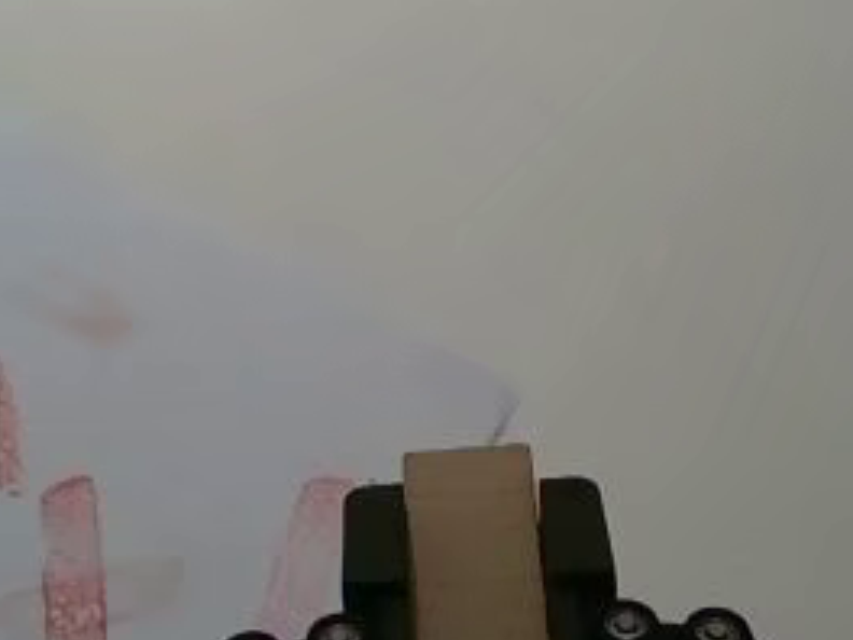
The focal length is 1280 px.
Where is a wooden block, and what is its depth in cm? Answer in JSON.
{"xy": [483, 631], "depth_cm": 16.1}
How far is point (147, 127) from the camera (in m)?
0.352
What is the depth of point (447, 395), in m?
0.304
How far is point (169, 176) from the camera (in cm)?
34.2
